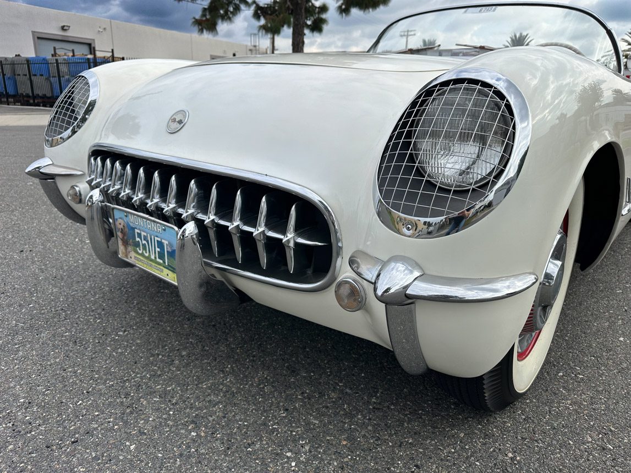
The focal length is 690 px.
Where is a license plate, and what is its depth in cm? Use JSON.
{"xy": [146, 243], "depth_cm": 184.7}
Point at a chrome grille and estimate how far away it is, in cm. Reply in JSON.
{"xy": [224, 215], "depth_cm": 170.6}
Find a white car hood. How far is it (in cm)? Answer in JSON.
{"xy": [278, 112], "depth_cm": 169.7}
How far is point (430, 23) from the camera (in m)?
2.675
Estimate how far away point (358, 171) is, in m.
1.517
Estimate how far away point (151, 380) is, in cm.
184.9
